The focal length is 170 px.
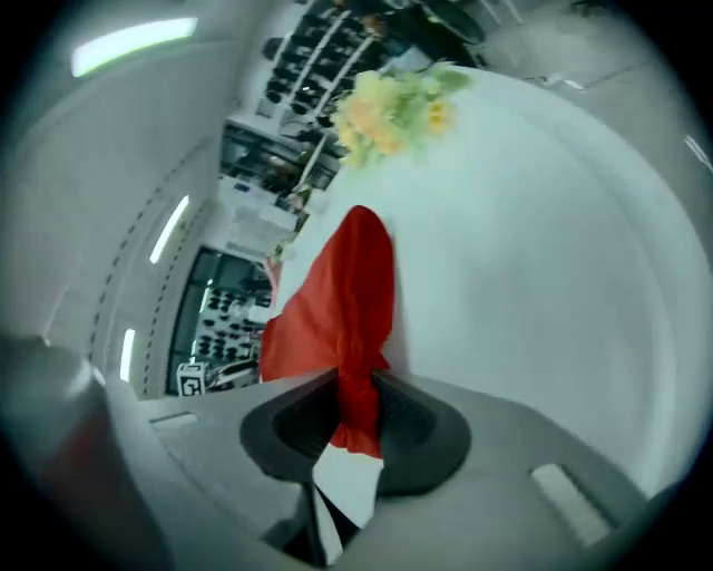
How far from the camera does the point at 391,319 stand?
151 millimetres

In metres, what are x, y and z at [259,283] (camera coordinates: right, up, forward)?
(-1.673, 0.035, 2.677)

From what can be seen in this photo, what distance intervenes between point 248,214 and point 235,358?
3569 millimetres

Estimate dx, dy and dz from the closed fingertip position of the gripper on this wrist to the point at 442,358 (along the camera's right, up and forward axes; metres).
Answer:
(0.068, 0.003, -0.003)

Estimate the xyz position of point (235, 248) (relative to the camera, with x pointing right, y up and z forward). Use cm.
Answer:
(-293.8, 92.4, 355.7)

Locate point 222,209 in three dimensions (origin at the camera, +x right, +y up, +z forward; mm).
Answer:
(-3663, 2110, 3663)

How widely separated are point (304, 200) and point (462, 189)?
12.50 inches

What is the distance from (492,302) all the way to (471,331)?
0.02m

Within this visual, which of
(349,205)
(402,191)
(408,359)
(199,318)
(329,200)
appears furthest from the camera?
(199,318)

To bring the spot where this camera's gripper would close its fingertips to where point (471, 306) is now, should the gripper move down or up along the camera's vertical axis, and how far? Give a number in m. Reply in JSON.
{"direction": "up", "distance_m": 0.040}

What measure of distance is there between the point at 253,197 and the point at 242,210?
0.82m

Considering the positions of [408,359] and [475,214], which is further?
[408,359]

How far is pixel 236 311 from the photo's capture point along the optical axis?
3.17 m

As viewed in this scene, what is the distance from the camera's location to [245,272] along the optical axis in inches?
155.12

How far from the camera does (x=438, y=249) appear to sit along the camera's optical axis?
0.12m

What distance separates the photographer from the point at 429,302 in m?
0.12

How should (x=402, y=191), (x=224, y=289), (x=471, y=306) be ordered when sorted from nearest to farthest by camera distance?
(x=471, y=306) → (x=402, y=191) → (x=224, y=289)

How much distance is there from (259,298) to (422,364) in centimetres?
460.6

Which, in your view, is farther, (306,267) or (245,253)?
(245,253)

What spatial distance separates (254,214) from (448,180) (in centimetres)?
492.0

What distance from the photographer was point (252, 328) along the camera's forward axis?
3.68 metres

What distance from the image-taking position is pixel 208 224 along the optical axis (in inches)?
133.06

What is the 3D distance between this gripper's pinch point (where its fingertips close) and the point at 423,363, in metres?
0.06

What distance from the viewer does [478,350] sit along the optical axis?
8.6 centimetres

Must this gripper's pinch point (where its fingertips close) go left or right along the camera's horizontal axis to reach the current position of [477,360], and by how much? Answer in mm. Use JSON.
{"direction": "right", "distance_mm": 82}

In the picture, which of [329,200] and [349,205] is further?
[329,200]

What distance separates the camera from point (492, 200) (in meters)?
0.09
